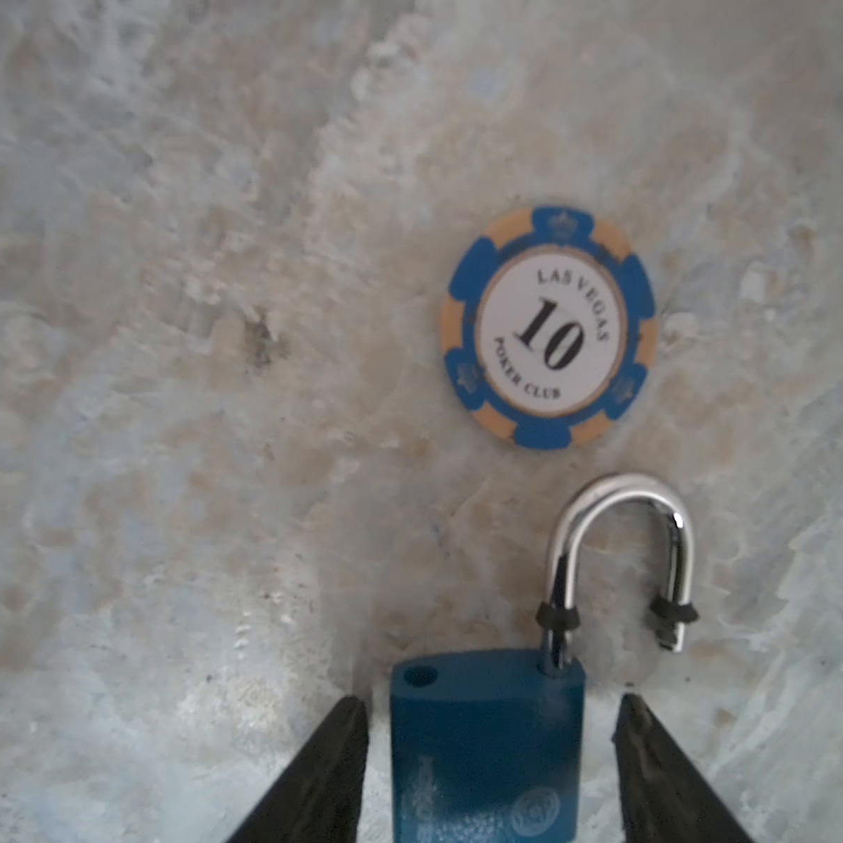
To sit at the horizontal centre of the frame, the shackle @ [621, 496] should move left.
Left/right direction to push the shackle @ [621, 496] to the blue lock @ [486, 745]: left.
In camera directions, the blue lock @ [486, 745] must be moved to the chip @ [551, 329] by 1.2 cm right, 7.1 cm up and 0.1 cm forward.
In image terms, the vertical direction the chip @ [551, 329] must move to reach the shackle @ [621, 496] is down.
